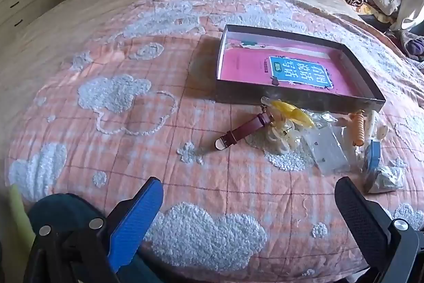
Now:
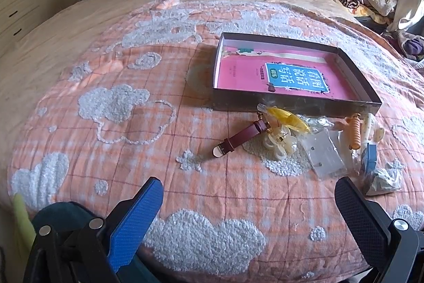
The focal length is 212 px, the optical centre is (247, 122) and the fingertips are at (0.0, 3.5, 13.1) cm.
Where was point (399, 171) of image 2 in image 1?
[401, 169]
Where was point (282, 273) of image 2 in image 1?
[282, 270]
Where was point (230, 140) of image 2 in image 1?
[233, 133]
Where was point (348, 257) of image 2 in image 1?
[349, 255]
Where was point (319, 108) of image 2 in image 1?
[323, 103]
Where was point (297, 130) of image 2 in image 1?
[301, 125]
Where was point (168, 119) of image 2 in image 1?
[170, 110]
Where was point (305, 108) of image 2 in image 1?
[309, 102]
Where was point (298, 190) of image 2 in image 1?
[300, 185]
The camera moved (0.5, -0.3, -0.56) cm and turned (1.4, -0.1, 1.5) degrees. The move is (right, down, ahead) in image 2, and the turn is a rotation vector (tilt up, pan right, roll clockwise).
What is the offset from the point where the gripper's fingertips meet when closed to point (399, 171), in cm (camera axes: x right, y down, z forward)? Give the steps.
Match in image 1: (401, 169)
Lens distortion: too large to triangulate
Depth: about 25.7 cm
Right of the camera: about 23.3 cm
Down from the camera: about 7.5 cm
From the fingertips = (right, down, depth) - fingertips = (23.3, 7.5, 25.7) - (0.0, 3.5, 13.1) = (23.3, 4.0, 12.6) cm
Between the fingers? no
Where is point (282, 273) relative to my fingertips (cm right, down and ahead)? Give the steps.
Match in image 1: (282, 270)
Lens distortion: too large to triangulate
Depth: about 21.3 cm
Right of the camera: about 4.4 cm
Down from the camera: about 19.0 cm
From the fingertips = (right, down, depth) - fingertips = (4.4, 19.0, 21.3) - (0.0, 3.5, 13.1) = (4.4, 15.5, 8.2) cm
Between the fingers? no
